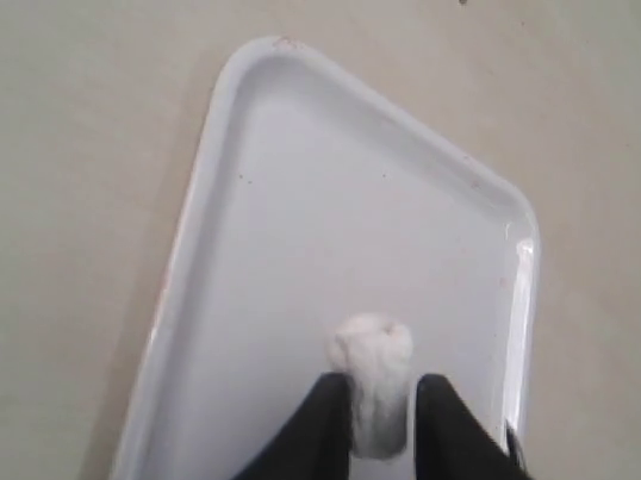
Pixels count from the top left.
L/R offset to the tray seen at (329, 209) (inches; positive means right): -0.8
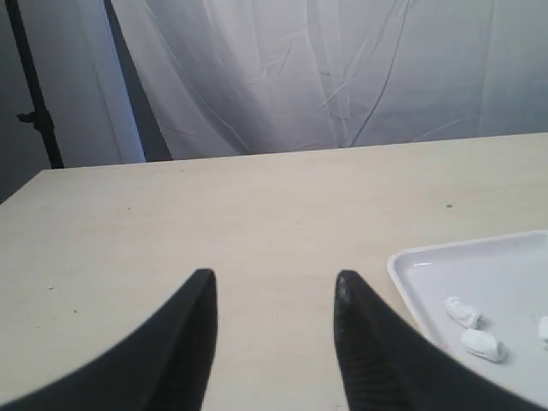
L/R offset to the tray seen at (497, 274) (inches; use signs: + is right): +8.0
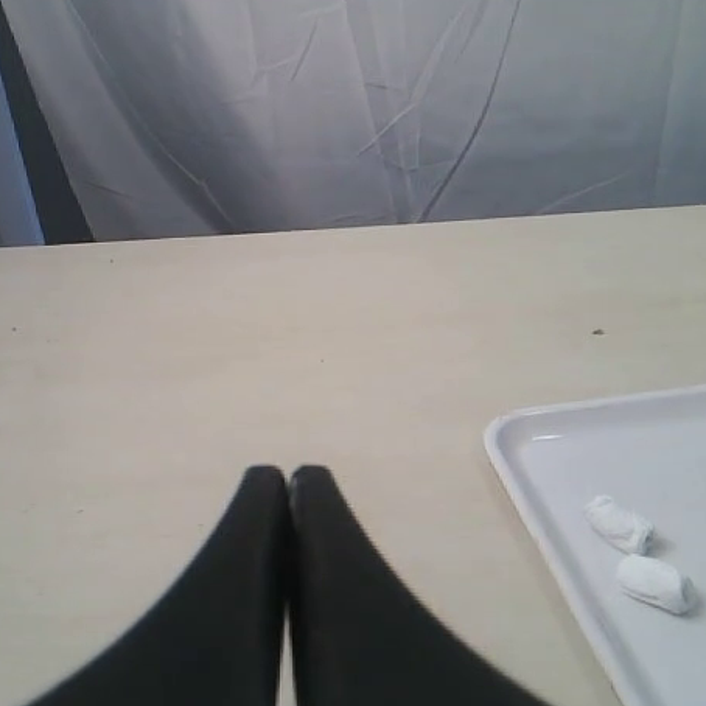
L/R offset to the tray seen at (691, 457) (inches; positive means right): +8.0
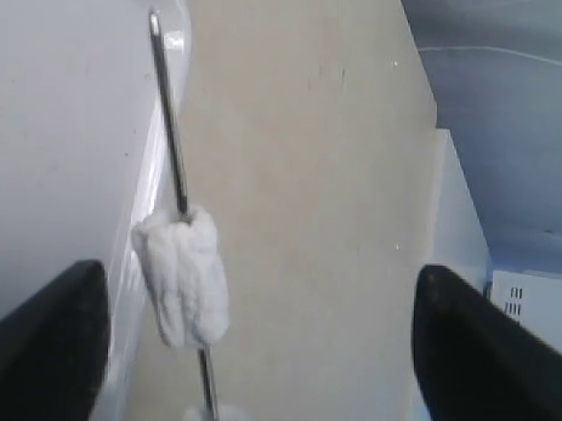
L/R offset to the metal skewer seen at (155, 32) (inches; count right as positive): -2.0
